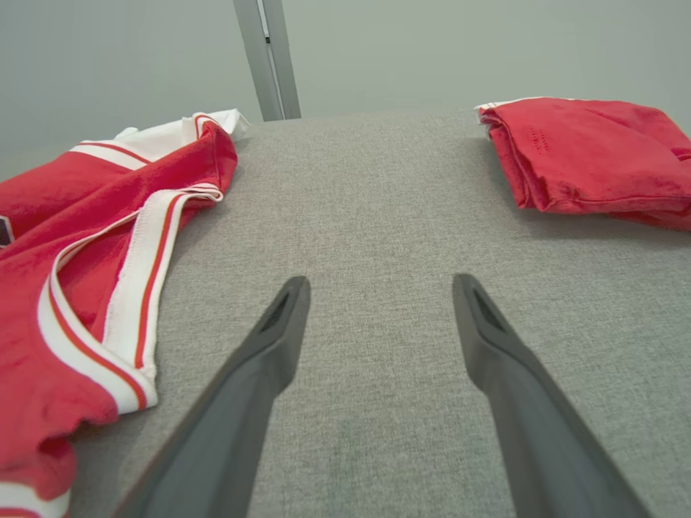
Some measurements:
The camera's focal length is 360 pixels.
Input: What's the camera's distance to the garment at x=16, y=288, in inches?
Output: 7.5in from the camera.
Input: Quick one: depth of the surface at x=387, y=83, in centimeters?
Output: Somewhere near 66.4cm.
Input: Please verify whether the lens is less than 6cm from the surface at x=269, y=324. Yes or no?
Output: No.
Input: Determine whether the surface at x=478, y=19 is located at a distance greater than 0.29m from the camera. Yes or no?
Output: Yes.
